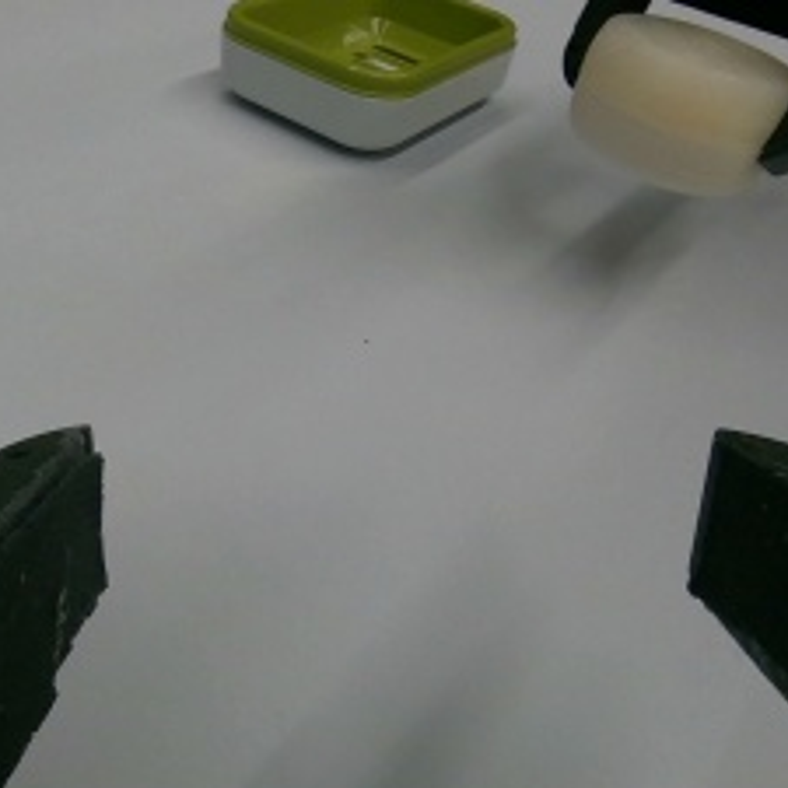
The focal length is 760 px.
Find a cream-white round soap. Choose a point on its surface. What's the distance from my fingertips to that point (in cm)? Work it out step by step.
Where the fingertips would meet: pixel (397, 471), depth ≈ 11.4 cm
Cream-white round soap: pixel (684, 96), depth ≈ 21.9 cm
Forward = object depth − fingertip depth = 21.9 − 11.4 = 10.5 cm
Right of the fingertips ≈ 9.3 cm
Down from the fingertips ≈ -10.2 cm
Straight-line distance = √(forward² + right² + down²) = √(10.5² + 9.3² + (-10.2)²) = 17.3 cm
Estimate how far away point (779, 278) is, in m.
0.307
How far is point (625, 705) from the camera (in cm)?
16.8
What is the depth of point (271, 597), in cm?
17.3
